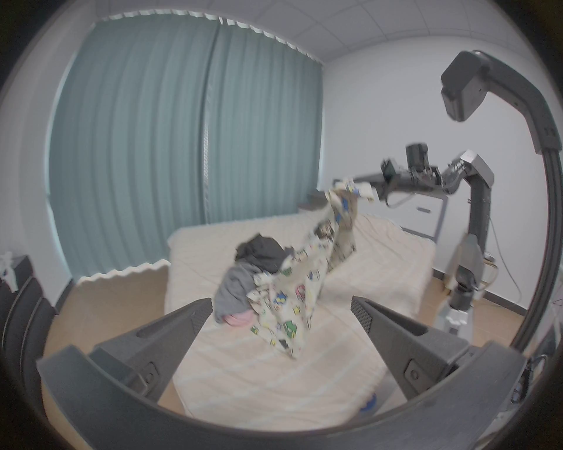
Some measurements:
Input: Point (308, 109): more than 4000 millimetres from the lens or not? Reply YES or NO.
Output: NO
Input: distance point (308, 109) and point (205, 247)
Use millimetres. Reply in plain English.
Output: Best guess: 2241 millimetres.
Input: Camera distance of point (400, 127) in millimetres? Reply in plain English.
Output: 1231 millimetres or so.
Input: Find the depth of point (163, 172). Use millimetres. Reply in plain English.
Output: It's about 1126 millimetres away.
Input: Distance of point (205, 247) from the lens in millimetres? Reply in plain English.
Output: 896 millimetres.
Input: distance camera point (224, 115)
Use millimetres. Reply in plain English.
Output: Maybe 1277 millimetres.
Input: Find the depth of point (159, 142). Use millimetres. Reply in plain English.
Output: Its depth is about 1018 millimetres.
